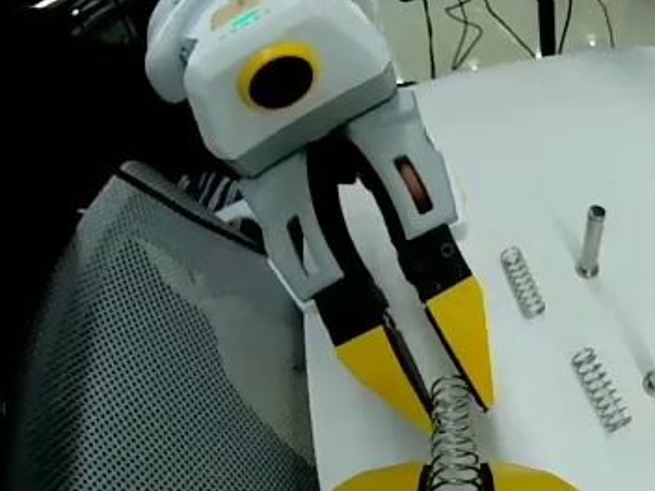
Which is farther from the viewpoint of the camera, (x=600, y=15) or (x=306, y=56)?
(x=600, y=15)

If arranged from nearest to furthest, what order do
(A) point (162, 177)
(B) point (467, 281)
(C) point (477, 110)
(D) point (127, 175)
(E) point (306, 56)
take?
(E) point (306, 56) → (B) point (467, 281) → (D) point (127, 175) → (A) point (162, 177) → (C) point (477, 110)

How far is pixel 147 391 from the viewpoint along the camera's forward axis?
0.675 ft

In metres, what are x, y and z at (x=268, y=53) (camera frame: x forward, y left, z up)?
(0.109, 0.021, 0.057)

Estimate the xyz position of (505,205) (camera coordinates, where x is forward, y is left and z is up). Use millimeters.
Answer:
(304, -146, 36)

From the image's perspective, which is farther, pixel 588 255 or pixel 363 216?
pixel 363 216

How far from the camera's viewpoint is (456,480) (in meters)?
0.101

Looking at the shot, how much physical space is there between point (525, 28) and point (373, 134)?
277.3cm

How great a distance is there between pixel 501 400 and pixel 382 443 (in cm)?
7.7

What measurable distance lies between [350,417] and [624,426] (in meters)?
0.169

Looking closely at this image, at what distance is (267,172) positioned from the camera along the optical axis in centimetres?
16.5

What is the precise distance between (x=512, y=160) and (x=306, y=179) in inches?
10.19

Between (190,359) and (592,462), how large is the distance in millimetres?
249

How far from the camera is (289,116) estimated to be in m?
0.138

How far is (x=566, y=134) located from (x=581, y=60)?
0.724 ft

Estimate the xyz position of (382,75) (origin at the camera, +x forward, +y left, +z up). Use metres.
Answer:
(0.135, -0.017, 0.063)

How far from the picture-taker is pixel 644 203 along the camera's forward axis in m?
0.246

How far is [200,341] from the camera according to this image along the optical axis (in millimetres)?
253

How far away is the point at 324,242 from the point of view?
0.509ft

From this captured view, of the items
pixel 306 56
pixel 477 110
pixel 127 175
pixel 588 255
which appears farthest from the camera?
pixel 477 110

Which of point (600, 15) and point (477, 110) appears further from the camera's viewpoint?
point (600, 15)

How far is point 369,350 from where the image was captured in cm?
14.6

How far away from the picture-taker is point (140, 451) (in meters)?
0.182
